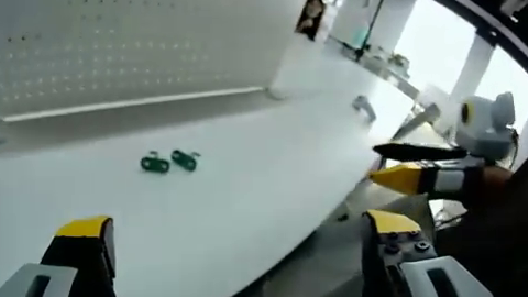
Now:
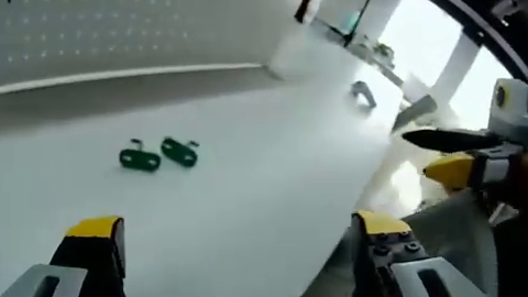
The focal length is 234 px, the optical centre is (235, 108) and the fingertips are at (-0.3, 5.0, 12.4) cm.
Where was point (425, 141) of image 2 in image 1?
[389, 153]
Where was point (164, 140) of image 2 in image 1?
[173, 151]
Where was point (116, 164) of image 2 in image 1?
[137, 167]
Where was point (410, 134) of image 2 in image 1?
[378, 147]
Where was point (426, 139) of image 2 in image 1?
[390, 151]
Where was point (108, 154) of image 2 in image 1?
[130, 161]
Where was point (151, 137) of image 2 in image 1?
[164, 149]
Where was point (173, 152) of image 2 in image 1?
[180, 160]
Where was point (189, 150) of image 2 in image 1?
[192, 158]
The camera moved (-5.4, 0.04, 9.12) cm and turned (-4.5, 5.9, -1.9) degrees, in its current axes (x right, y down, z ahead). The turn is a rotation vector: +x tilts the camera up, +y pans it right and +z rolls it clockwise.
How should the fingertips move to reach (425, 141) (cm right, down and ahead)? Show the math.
In image 1: (389, 153)
Lens distortion: too large to triangulate
Depth by eye ~ 21.1 cm
Right of the camera ~ 22.8 cm
Down from the camera ~ 4.0 cm
From the fingertips = (right, down, depth) - fingertips = (22.8, 4.0, 21.1) - (-0.3, 5.0, 12.4) = (23.1, -1.0, 8.7) cm
If I closed now, would that point be between the fingertips? no
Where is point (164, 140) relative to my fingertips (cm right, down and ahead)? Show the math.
In image 1: (173, 151)
Lens distortion: small
Without the rotation = (173, 151) rotated by (4.5, -5.9, 1.9) degrees = (146, 131)
Shift in x = 146 - 164 = -18 px
Pixels from centre = 146 - 235 = -89 px
Depth = (focal length * move right - pixels from centre * move ahead) / shift = (234 * (-5.4) - (-89) * 9.12) / (-18) = (-1263.6 - (-811.68)) / (-18) = -451.92 / (-18) = 25.1 cm
Right of the camera ~ -8.0 cm
Down from the camera ~ 3.5 cm
From the fingertips = (right, down, depth) - fingertips = (-8.0, 3.5, 25.1) - (-0.3, 5.0, 12.4) = (-7.7, -1.5, 12.7) cm
If I closed now, would that point be between the fingertips? no
